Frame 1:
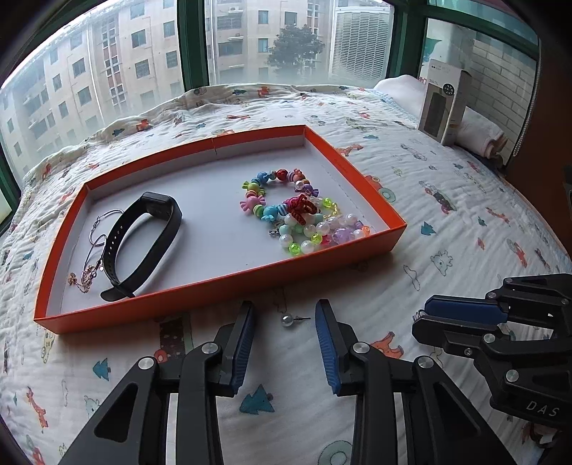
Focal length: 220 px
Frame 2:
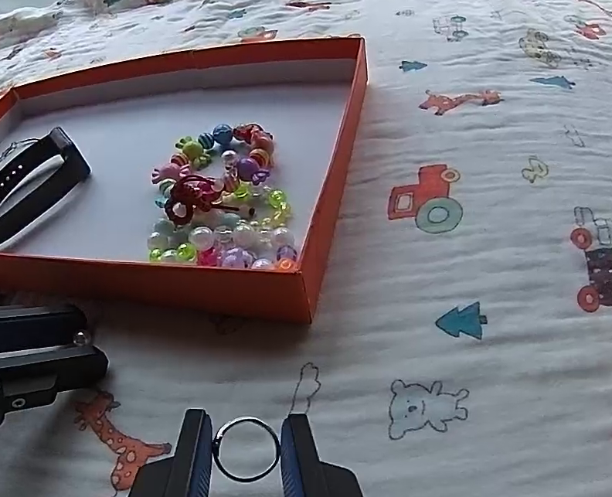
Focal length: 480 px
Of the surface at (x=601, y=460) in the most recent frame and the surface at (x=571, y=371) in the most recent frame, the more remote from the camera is the surface at (x=571, y=371) in the most recent frame.
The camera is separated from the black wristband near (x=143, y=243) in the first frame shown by six inches.
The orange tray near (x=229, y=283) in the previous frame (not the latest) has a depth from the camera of four inches.
